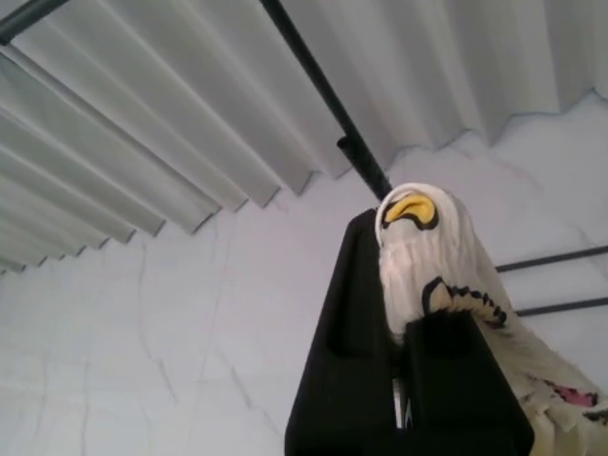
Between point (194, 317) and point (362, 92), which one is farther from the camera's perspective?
point (194, 317)

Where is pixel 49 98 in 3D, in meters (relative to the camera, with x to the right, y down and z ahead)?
(-0.861, -0.441, 1.538)

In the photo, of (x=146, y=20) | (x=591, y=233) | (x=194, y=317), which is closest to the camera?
(x=591, y=233)

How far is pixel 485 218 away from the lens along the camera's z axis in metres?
1.289

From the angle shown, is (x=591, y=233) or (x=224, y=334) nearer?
(x=591, y=233)

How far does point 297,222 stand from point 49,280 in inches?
62.75

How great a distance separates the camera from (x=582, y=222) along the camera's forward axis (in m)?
1.128

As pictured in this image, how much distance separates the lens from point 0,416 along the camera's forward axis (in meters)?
2.080

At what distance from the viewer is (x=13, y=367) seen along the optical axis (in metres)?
2.229

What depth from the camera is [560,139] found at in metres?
1.278

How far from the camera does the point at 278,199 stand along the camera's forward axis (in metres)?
1.829

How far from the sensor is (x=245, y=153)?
5.485 feet

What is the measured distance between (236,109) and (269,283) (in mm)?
636

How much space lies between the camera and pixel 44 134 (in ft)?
5.220

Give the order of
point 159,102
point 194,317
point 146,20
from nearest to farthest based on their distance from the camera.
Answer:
point 146,20
point 159,102
point 194,317

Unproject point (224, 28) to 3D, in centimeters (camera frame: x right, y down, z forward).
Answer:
(-22.1, -56.6, 124.1)

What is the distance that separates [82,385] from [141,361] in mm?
331

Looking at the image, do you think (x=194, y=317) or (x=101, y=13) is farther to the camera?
(x=194, y=317)

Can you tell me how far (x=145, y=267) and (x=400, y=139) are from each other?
1319 millimetres

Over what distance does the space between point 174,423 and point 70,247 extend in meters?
1.335

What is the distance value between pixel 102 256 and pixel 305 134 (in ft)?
4.521

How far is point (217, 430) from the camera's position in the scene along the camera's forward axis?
141.3cm

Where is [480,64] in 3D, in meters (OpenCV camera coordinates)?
(0.522, -0.484, 1.220)
